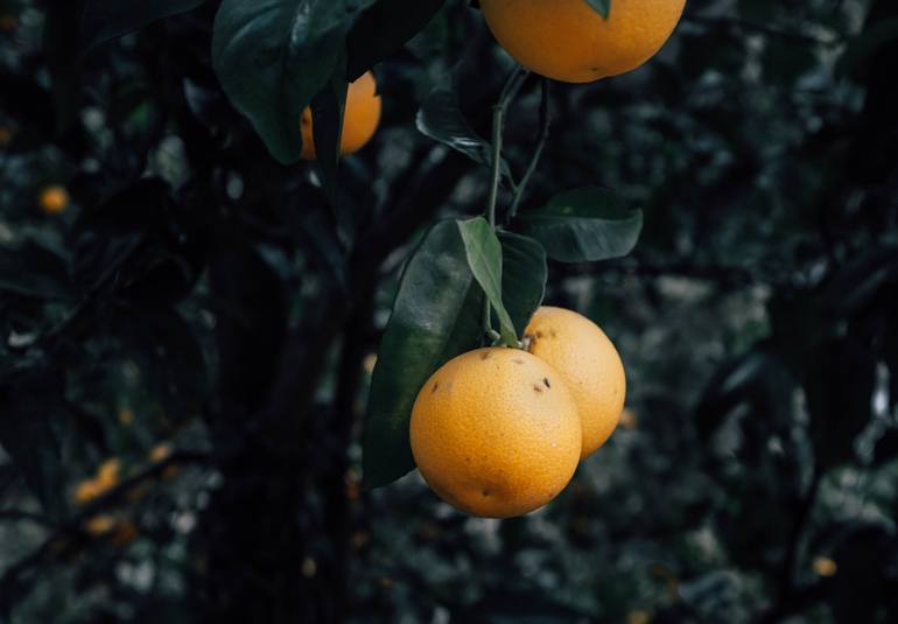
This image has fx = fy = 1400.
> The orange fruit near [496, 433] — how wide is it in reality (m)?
About 0.071 m.
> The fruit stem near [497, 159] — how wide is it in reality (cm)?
About 0.4 cm.
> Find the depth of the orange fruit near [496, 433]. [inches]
About 22.8 in.
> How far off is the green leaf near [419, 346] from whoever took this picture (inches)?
About 23.5 in.
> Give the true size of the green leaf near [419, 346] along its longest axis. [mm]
About 117 mm.
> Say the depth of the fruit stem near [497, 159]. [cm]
About 58.9 cm.
